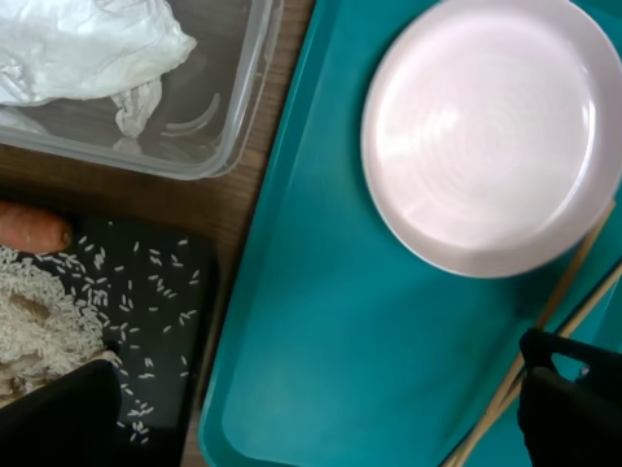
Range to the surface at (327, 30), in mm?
263 millimeters
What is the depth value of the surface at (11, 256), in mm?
275 millimeters
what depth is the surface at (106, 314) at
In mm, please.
289 millimeters
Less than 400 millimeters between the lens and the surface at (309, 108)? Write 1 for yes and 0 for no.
1
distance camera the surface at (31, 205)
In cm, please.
25.5 centimeters
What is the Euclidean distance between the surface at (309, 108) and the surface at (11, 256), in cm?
21.6 centimeters
